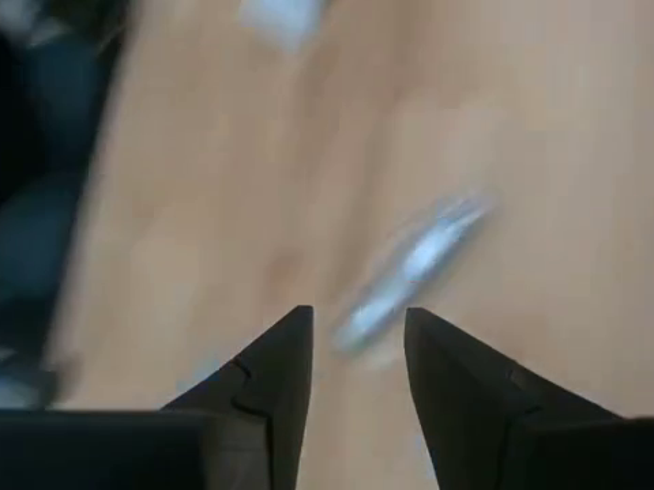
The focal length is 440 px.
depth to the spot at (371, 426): 7 in.
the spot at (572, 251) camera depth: 7 in.
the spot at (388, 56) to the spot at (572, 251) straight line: 5 in.
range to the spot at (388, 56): 9 in.
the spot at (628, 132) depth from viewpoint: 7 in.
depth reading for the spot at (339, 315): 8 in.
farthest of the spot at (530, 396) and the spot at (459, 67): The spot at (459, 67).
